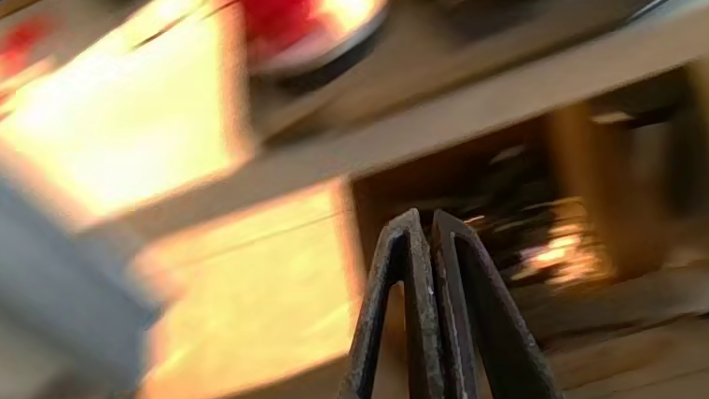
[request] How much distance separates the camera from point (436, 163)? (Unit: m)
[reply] Somewhere near 1.23 m.
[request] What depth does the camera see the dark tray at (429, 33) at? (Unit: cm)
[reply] It's 41 cm away.
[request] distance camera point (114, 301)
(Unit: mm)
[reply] It's roughly 367 mm from the lens.
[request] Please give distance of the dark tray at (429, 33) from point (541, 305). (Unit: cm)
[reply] It comes to 83 cm.
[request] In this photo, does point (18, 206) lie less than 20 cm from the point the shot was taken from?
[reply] No
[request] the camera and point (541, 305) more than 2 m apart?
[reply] No
